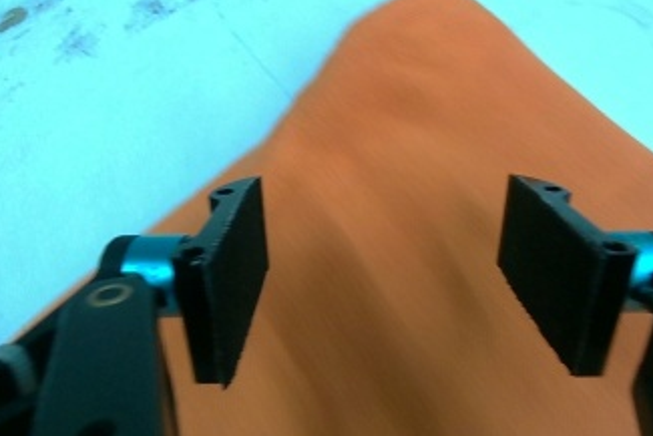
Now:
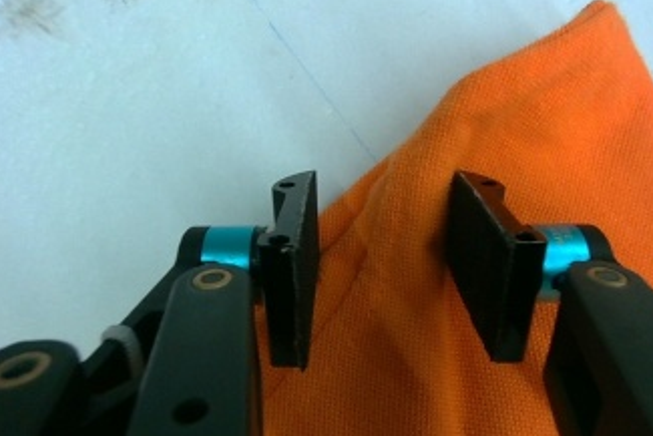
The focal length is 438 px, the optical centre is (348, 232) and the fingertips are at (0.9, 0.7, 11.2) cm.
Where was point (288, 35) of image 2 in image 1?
[244, 38]
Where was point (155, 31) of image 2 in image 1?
[155, 47]
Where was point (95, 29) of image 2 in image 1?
[118, 50]
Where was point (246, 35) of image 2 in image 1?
[215, 41]
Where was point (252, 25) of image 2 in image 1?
[219, 35]
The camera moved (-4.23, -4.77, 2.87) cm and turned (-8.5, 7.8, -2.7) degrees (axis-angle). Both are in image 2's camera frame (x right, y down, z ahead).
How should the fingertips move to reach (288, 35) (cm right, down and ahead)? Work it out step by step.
In image 1: (244, 38)
Lens distortion: small
With the camera's turn undone = (244, 38) rotated by (8.5, -7.8, 2.7) degrees = (179, -64)
Disparity in x = 179 - 288 = -109 px
Pixels from centre = 179 - 348 = -169 px
Depth = (focal length * move right - pixels from centre * move ahead) / disparity = (438 * (-4.23) - (-169) * 2.87) / (-109) = (-1852.74 - (-485.03)) / (-109) = -1367.71 / (-109) = 12.5 cm
Right of the camera = (x - centre x) * depth / focal length = (288 - 348) * 12.5 / 438 = -1.7 cm
Down from the camera = (y - centre y) * depth / focal length = (35 - 232) * 12.5 / 438 = -5.6 cm
From the fingertips = (right, down, depth) - fingertips = (-1.7, -5.6, 12.5) - (0.9, 0.7, 11.2) = (-2.6, -6.3, 1.3) cm
Between the fingers? no
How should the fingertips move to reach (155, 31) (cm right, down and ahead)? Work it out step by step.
In image 1: (155, 47)
Lens distortion: small
With the camera's turn undone = (155, 47) rotated by (8.5, -7.8, 2.7) degrees = (70, -66)
Disparity in y = -66 - 31 = -97 px
Pixels from centre = -66 - 232 = -298 px
Depth = (focal length * move down - pixels from centre * move ahead) / disparity = (438 * (-4.77) - (-298) * 2.87) / (-97) = (-2089.26 - (-855.26)) / (-97) = -1234 / (-97) = 12.7 cm
Right of the camera = (x - centre x) * depth / focal length = (155 - 348) * 12.7 / 438 = -5.6 cm
Down from the camera = (y - centre y) * depth / focal length = (31 - 232) * 12.7 / 438 = -5.8 cm
From the fingertips = (right, down, depth) - fingertips = (-5.6, -5.8, 12.7) - (0.9, 0.7, 11.2) = (-6.5, -6.5, 1.5) cm
Between the fingers? no
